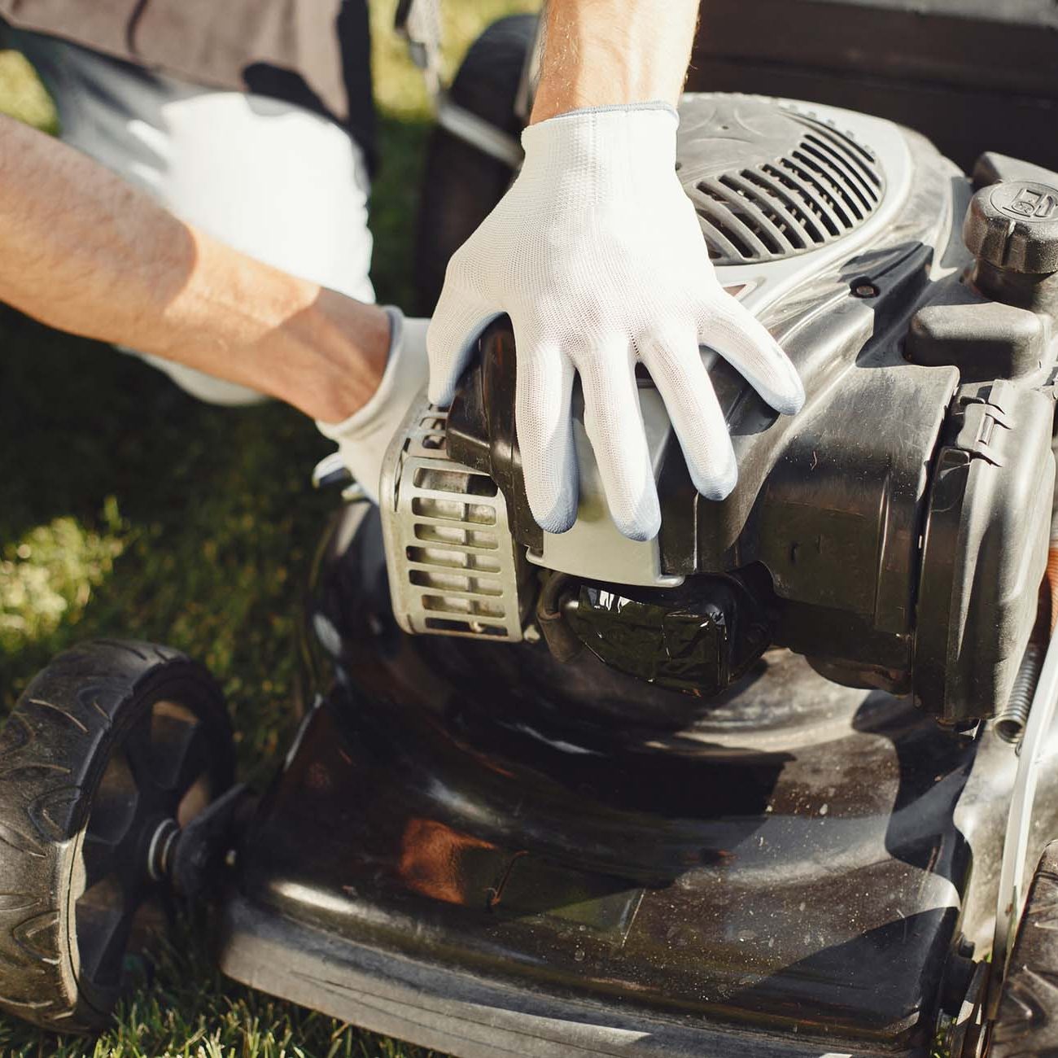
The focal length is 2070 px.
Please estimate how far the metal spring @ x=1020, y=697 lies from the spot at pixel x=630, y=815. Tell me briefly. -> I get 20.6 cm.
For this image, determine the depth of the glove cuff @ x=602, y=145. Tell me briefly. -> Depth: 98.1 cm.
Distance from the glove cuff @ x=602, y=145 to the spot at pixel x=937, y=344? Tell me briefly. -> About 18.4 cm apart.
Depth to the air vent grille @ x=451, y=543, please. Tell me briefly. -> Somewhere near 99.4 cm.
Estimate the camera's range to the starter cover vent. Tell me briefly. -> Maybe 103.8 cm.
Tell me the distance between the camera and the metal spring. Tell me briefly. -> Close to 98.2 cm.
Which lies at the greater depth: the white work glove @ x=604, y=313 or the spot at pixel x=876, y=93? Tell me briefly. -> The spot at pixel x=876, y=93 is more distant.
